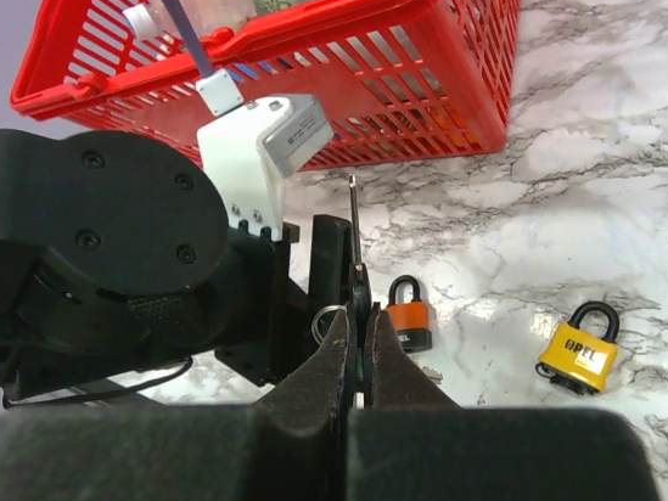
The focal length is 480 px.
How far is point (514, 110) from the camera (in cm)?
45.4
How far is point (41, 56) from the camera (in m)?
0.462
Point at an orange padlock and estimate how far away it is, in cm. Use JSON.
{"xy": [409, 315], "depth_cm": 42.5}
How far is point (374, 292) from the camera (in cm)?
47.5
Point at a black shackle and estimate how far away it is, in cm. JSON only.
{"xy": [593, 307], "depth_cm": 35.9}
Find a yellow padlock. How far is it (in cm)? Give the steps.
Location: (576, 361)
Endpoints: (566, 387), (601, 302)
Apparent span = √((601 − 566)² + (387 − 302)²) = 92 px
Physical span ≈ 7.0 cm
Distance = focal length × physical span ÷ apparent span = 480 × 7.0 ÷ 92 = 36.5 cm
